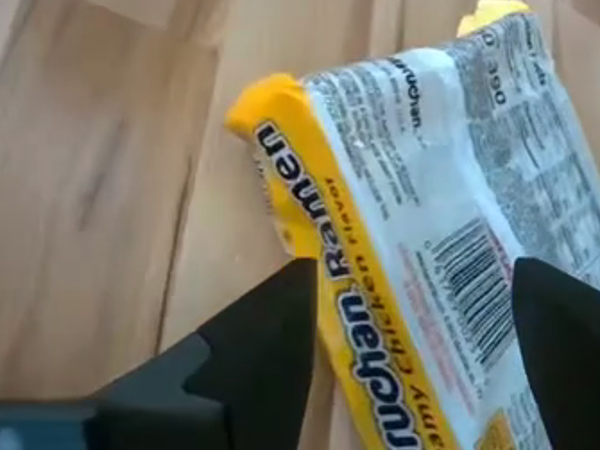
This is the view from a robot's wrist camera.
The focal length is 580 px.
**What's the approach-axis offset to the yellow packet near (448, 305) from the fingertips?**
0.5in from the fingertips.

